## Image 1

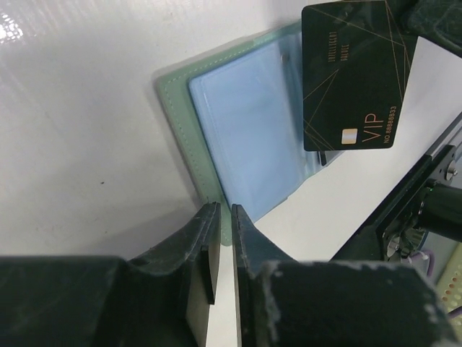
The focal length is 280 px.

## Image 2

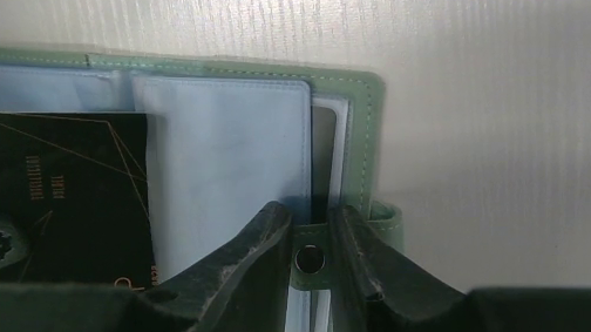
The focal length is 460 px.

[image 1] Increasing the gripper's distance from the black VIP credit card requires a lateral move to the left.
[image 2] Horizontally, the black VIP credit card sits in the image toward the left.
